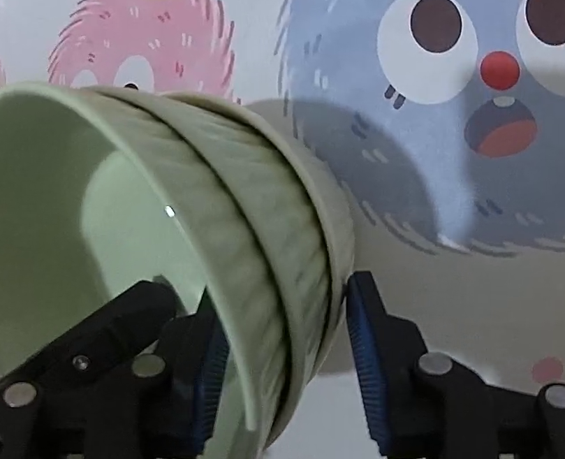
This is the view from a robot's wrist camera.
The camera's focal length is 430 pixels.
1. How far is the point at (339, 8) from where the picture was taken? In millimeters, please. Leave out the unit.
155
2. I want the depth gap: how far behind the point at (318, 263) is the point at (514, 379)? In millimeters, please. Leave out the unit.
39
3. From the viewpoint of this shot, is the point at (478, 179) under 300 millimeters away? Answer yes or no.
yes
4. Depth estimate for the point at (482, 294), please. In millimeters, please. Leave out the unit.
151
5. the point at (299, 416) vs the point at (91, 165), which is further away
point at (299, 416)
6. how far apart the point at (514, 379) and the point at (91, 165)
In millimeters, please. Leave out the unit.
181
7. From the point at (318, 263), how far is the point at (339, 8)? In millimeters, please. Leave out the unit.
108
